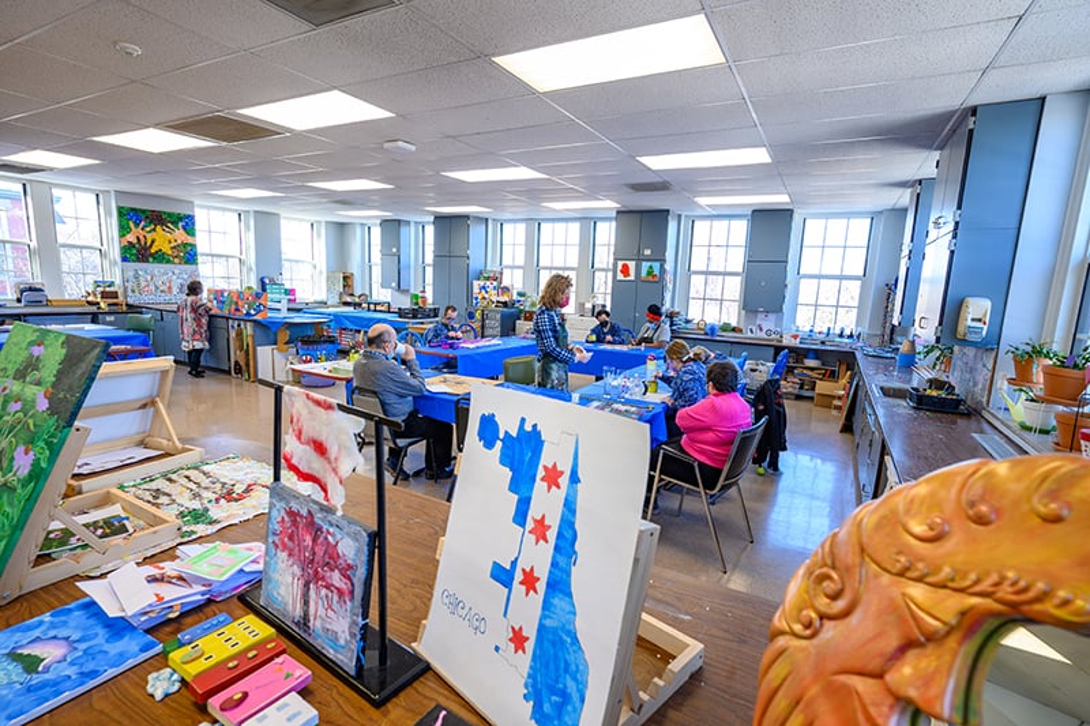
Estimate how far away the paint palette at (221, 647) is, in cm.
91.2
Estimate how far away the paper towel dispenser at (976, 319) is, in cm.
302.1
